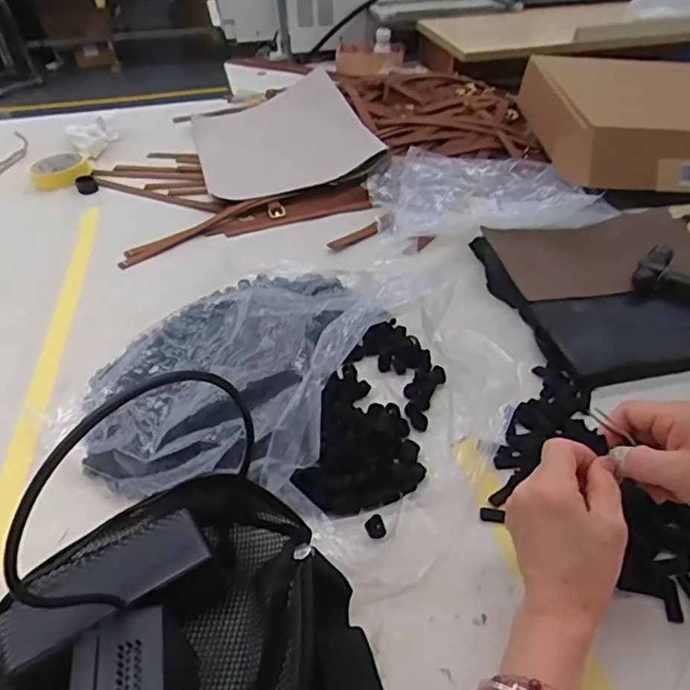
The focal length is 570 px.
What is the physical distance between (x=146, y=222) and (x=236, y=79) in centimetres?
96.1

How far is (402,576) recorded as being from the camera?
413 mm

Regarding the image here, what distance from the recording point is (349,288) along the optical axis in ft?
1.95

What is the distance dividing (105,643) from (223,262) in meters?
0.52

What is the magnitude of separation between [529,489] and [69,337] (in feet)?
1.68

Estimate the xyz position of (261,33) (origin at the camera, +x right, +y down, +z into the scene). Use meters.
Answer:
(-0.248, -0.919, 1.698)

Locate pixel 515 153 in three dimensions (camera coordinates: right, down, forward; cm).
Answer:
(29.1, -32.8, 98.3)

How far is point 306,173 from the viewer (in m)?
1.16

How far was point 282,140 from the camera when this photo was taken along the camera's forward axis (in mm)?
1116

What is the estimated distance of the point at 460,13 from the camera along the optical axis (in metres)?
1.50

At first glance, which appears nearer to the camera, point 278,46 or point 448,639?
point 448,639

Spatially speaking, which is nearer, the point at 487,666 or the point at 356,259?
the point at 487,666

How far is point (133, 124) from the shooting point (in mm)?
1110

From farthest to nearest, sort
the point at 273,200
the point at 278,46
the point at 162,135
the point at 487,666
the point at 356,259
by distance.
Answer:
the point at 278,46
the point at 162,135
the point at 273,200
the point at 356,259
the point at 487,666

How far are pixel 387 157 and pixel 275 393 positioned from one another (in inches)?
22.76

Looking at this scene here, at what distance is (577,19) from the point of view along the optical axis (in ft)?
4.74

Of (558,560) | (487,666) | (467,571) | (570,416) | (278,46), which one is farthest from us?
(278,46)

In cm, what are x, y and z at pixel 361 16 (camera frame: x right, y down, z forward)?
(4.4, -89.5, 156.8)

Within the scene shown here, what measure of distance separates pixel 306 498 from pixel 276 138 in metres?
0.85

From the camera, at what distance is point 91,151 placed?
1.04 metres

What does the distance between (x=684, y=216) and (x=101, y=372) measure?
761mm

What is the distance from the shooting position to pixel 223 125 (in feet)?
3.69

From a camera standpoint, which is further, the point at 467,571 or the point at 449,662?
the point at 467,571
